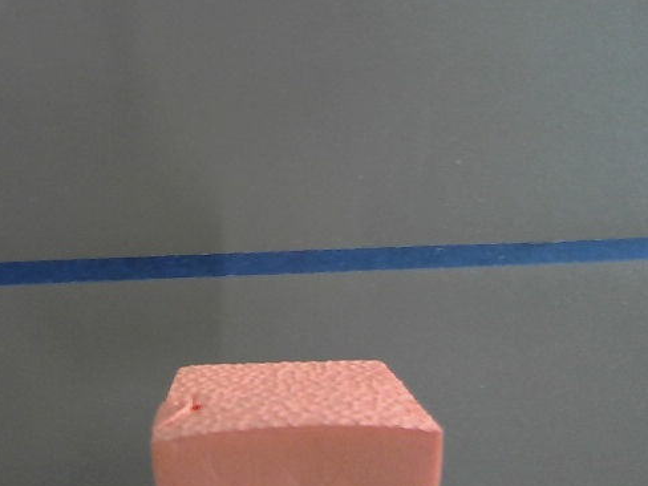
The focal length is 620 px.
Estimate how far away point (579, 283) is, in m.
0.270
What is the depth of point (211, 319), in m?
0.260
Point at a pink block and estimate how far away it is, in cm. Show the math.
Location: (304, 426)
Edges: (154, 427), (440, 427)
Size in pixels = 440 − 154 = 286 px
Physical size ≈ 5.7 cm
Distance from the camera = focal length × physical size ÷ size in pixels = 620 × 5.7 ÷ 286 = 12.4 cm
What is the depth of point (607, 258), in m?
0.272
